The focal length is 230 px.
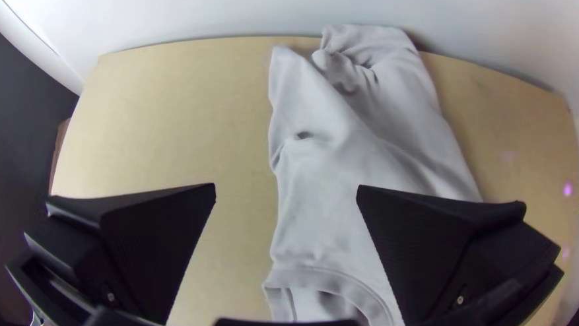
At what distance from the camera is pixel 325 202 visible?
0.226 m

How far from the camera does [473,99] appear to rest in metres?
0.225

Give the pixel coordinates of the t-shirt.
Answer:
[340,160]

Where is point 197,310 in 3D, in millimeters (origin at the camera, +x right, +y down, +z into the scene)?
(-115, 197, 232)

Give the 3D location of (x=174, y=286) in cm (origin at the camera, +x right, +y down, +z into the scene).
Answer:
(-4.3, 4.9, 7.0)

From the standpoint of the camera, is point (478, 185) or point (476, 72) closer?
point (478, 185)

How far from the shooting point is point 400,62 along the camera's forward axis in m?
0.228

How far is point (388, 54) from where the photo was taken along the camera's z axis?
0.801ft

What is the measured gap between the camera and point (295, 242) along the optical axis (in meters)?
0.231

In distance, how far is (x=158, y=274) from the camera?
6.1 cm

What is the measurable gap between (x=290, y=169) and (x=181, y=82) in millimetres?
237

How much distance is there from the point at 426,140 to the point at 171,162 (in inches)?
13.07

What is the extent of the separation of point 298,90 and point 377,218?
0.208 metres

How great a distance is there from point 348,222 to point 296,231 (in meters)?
0.054

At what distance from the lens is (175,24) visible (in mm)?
332

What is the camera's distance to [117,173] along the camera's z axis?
1.013ft

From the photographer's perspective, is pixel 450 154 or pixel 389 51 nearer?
pixel 450 154

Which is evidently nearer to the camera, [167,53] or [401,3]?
[401,3]
